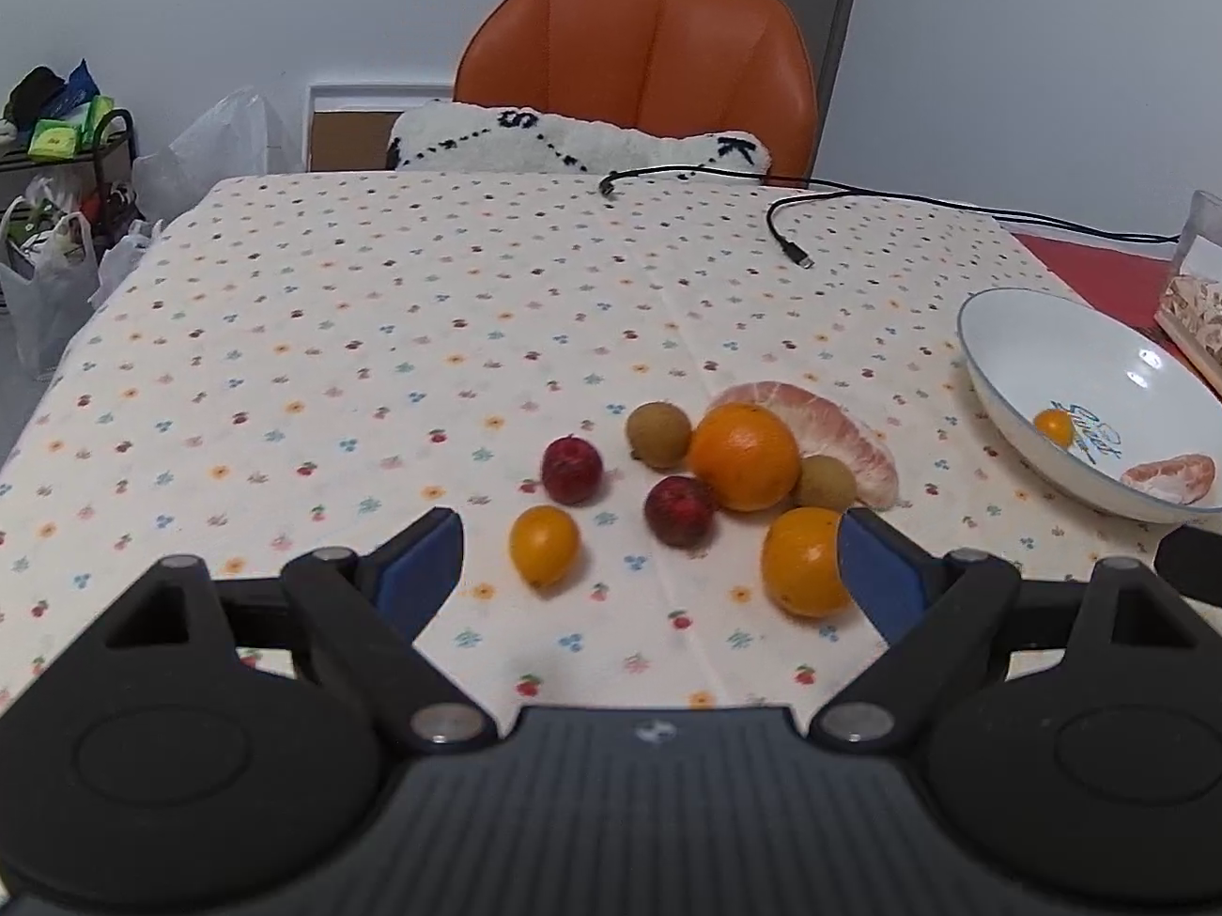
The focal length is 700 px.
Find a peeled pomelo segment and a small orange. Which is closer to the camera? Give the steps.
Peeled pomelo segment: at (820, 426), depth ≈ 29.7 cm
Small orange: at (742, 452), depth ≈ 25.3 cm
Depths: 25.3 < 29.7
Closer: small orange
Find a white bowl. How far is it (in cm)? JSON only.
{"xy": [1034, 349], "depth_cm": 40.0}
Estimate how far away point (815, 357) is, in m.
0.38
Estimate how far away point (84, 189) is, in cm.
124.8
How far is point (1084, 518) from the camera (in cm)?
29.3
